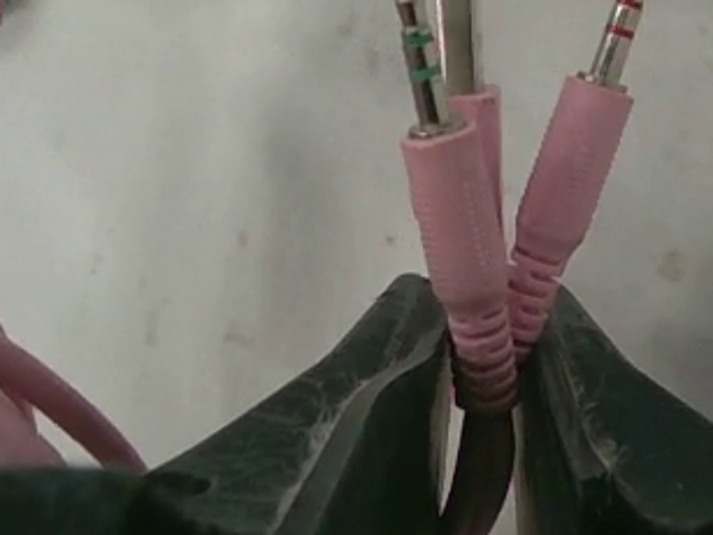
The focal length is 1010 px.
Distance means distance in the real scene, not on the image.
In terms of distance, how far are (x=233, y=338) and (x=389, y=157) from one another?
81 mm

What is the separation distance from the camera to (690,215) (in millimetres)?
155

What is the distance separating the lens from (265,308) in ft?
0.889

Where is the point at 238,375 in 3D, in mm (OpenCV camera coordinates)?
(-30, 28, 280)

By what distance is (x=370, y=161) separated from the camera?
236 millimetres

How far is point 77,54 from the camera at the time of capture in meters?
0.438

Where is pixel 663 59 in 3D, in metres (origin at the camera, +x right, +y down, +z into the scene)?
(0.052, -0.035, 0.163)

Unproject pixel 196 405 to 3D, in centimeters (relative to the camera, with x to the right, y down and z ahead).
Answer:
(-4.4, 3.8, 30.0)

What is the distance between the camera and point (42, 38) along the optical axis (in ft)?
1.598

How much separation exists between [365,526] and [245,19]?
0.779 ft

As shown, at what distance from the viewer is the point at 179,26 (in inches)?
13.59

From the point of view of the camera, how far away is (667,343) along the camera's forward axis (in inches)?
6.17

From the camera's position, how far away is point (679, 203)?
15.7 cm

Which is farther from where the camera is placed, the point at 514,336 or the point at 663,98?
the point at 663,98

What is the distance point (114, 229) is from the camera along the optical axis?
372 mm

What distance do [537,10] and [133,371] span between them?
20.1 centimetres

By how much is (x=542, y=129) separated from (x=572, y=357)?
88 millimetres

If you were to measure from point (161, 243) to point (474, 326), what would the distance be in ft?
0.749

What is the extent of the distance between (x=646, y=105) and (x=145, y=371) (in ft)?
0.697
